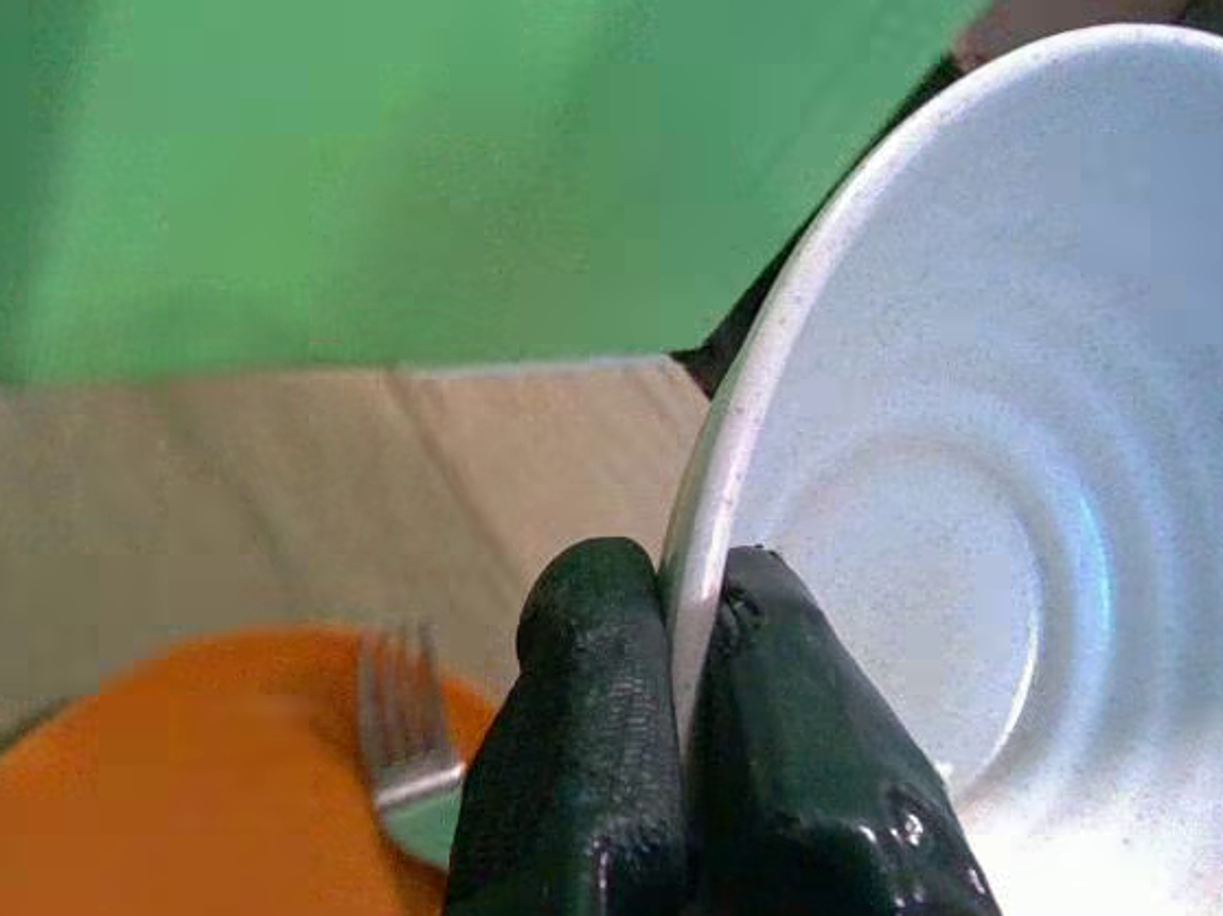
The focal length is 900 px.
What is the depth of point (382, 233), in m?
0.292
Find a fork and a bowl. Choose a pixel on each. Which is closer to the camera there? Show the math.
Fork: pixel (413, 728), depth ≈ 26.0 cm
Bowl: pixel (983, 544), depth ≈ 14.5 cm
Comparison: 14.5 < 26.0
Closer: bowl
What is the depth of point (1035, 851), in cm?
14.7
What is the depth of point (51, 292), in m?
0.235
